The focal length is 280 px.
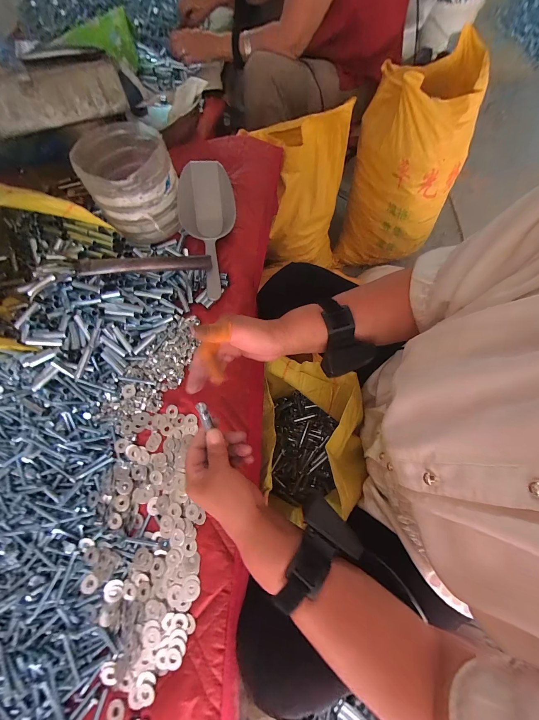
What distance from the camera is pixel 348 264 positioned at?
103.2 centimetres

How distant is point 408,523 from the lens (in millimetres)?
342

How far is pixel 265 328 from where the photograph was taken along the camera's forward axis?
0.338 metres

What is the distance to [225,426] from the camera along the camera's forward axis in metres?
0.427

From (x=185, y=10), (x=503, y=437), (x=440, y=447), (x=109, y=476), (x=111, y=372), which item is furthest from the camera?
(x=185, y=10)

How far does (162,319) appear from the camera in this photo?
507 millimetres

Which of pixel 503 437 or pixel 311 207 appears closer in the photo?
pixel 503 437

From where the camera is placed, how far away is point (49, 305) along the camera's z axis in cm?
44.4

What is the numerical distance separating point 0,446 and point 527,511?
0.634 meters

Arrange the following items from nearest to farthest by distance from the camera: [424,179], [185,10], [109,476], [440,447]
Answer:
[440,447], [109,476], [424,179], [185,10]

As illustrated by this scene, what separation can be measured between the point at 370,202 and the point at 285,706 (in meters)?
1.009

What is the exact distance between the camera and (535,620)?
0.586 feet

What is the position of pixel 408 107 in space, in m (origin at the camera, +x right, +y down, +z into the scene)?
(0.294, -0.534, 0.588)

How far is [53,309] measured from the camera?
0.449 metres

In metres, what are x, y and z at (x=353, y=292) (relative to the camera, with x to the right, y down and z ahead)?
(0.110, -0.089, 0.363)

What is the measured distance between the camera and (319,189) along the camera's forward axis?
2.548 feet

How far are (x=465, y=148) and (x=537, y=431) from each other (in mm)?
807

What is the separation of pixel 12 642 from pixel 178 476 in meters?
0.269

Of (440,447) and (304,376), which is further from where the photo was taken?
(304,376)

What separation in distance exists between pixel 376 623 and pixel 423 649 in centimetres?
4.6

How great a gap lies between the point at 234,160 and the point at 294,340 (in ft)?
1.692

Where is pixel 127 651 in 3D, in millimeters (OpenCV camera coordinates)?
(-174, 355, 339)

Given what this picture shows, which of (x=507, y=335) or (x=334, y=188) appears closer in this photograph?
(x=507, y=335)
